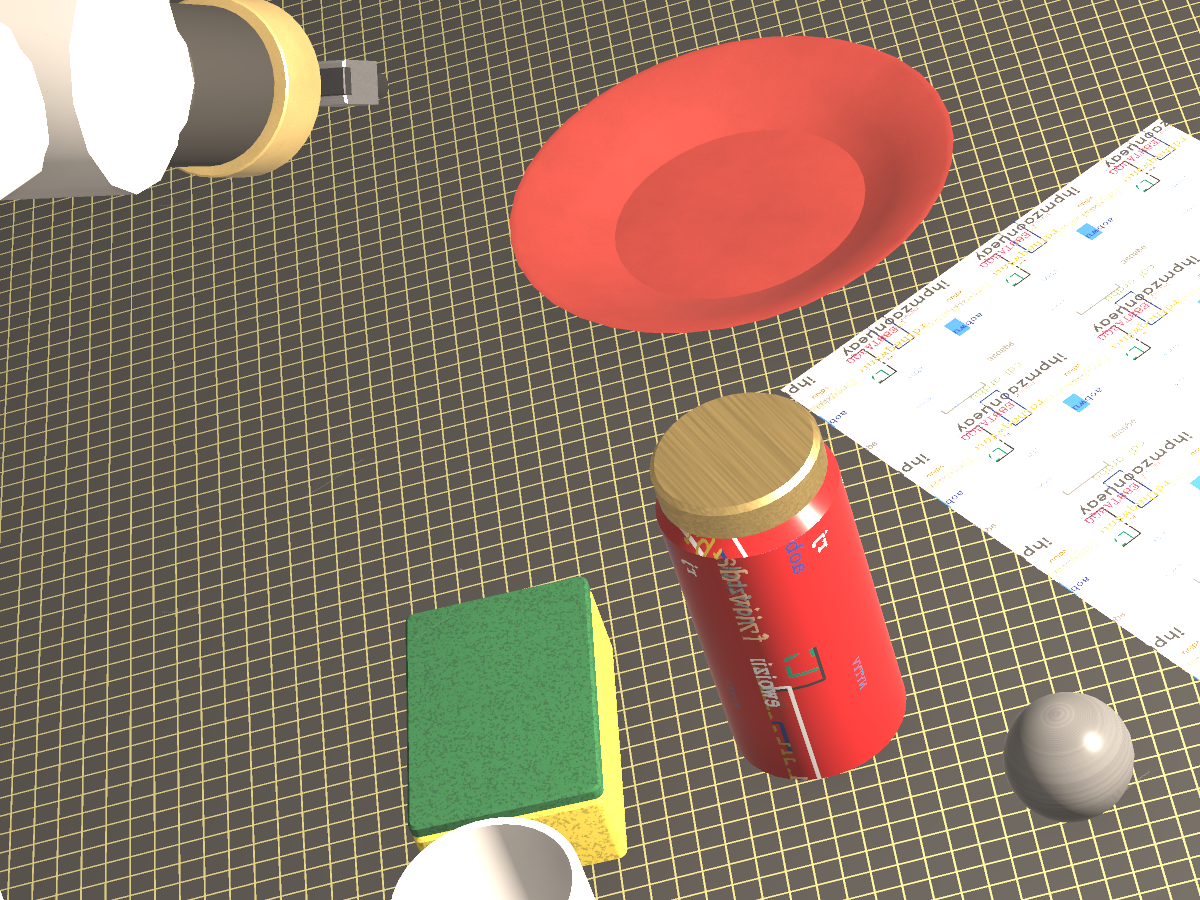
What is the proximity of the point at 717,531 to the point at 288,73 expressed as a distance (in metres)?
0.325

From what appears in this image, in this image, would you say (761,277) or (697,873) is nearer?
(697,873)

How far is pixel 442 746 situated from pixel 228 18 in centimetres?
31.6

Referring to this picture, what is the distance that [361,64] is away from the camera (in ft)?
4.730

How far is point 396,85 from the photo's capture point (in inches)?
65.26

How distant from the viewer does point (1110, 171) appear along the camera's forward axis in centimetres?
147.6

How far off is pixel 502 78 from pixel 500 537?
0.309 m

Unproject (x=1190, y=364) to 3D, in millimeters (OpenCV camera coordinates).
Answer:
(231, -33, 1378)

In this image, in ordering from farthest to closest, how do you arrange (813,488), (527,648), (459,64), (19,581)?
(459,64) → (19,581) → (527,648) → (813,488)

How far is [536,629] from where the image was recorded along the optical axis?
130.8cm

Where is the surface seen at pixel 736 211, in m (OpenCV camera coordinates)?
(0.059, -0.103, 1.515)

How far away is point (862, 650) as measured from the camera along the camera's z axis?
123.7 cm

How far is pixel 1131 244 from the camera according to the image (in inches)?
56.64

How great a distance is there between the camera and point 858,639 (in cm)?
123.3

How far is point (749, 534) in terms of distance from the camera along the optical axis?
1.185m

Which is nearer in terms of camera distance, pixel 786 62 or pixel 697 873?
pixel 697 873

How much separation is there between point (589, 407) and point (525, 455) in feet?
0.114

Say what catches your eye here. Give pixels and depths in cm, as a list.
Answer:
- sponge (515,718): 127.7 cm
- plate (731,184): 153.0 cm
